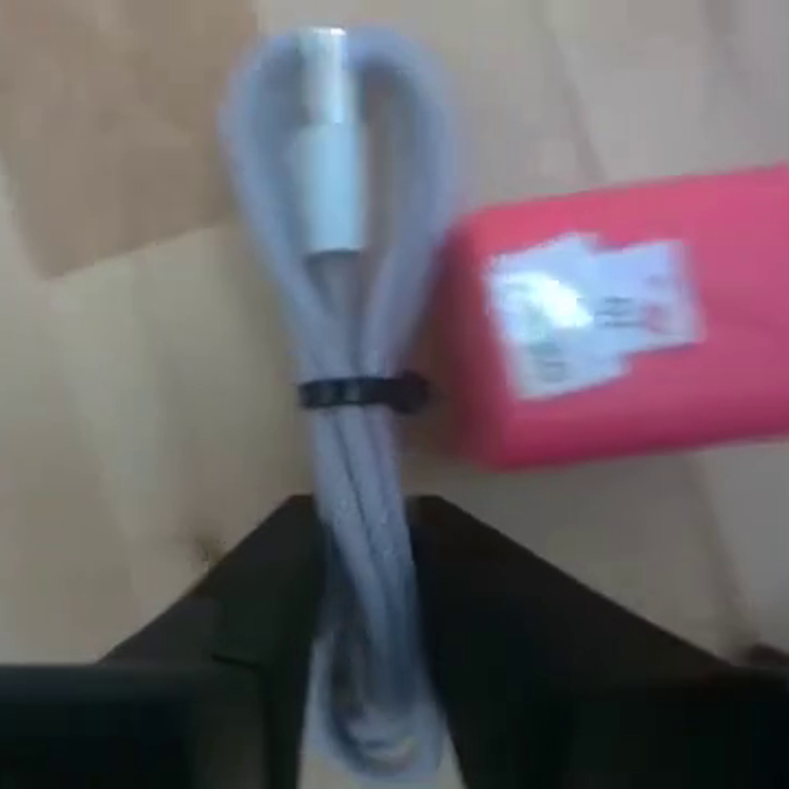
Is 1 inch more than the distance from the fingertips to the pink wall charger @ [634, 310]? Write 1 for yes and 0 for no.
0
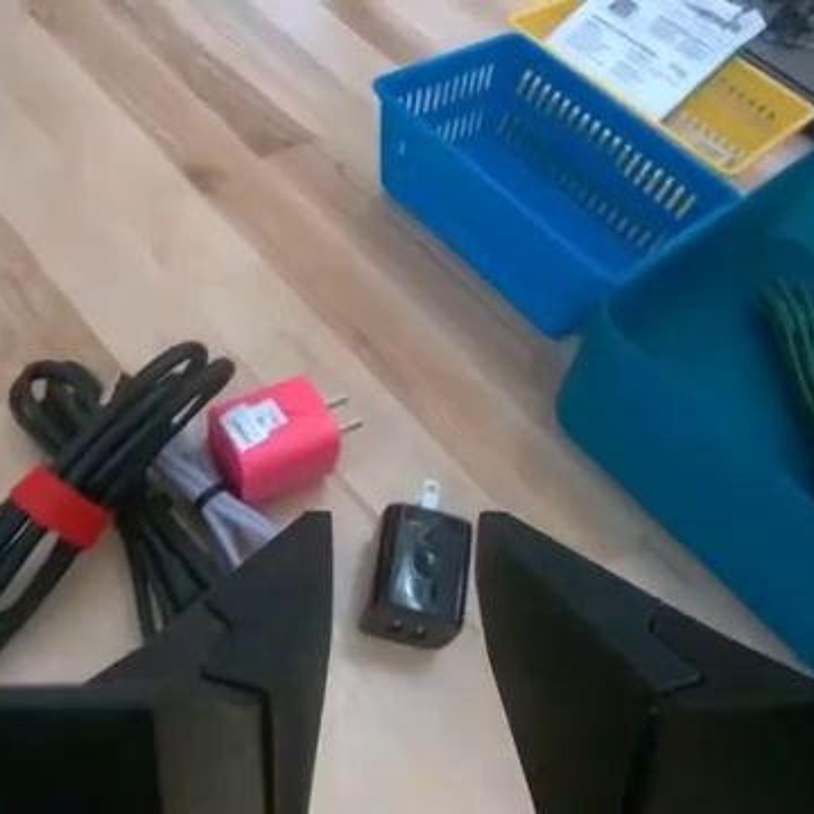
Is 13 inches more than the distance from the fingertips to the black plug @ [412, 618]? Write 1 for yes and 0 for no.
1
